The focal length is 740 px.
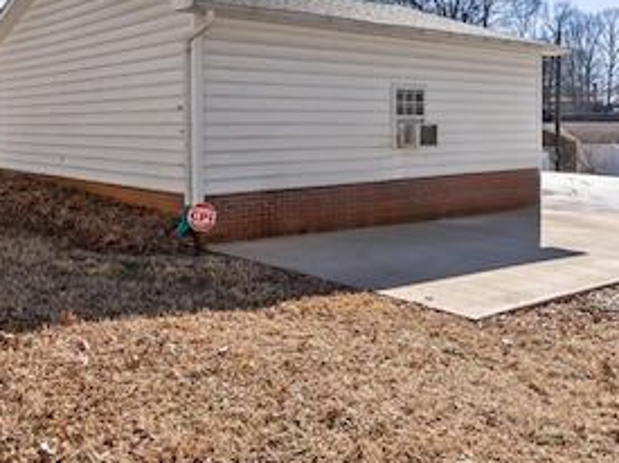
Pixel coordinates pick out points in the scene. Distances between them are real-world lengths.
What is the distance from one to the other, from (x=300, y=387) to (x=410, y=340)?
137cm

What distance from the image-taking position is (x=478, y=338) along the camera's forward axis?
5.74 meters

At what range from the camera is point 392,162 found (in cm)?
1098

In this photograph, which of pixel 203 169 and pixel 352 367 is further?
pixel 203 169

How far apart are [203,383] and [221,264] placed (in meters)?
3.48

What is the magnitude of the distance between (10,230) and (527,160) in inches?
354

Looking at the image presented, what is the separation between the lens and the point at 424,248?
30.3 feet

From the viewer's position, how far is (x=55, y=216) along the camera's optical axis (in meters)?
9.76

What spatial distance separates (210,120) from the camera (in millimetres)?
8543

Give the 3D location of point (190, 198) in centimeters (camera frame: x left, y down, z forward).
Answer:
(140, -40, 858)

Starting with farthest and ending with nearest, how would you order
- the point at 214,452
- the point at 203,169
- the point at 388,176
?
1. the point at 388,176
2. the point at 203,169
3. the point at 214,452

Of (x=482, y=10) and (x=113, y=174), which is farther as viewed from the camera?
(x=482, y=10)

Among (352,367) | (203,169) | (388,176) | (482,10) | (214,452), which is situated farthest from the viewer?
(482,10)

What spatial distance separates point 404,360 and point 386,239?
15.9 ft

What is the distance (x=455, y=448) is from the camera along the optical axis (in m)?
3.82

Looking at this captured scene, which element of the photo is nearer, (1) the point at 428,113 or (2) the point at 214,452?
(2) the point at 214,452

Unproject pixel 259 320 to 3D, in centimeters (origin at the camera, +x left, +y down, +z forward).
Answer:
(39, 67, 582)

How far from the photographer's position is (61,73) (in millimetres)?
10972

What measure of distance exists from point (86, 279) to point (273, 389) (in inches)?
115

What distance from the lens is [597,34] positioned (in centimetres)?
6638

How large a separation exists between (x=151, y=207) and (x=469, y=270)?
13.1 ft

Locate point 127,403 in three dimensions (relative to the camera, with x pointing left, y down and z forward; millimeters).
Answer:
(970, 896, 3988)

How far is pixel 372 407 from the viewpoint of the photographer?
13.8 feet
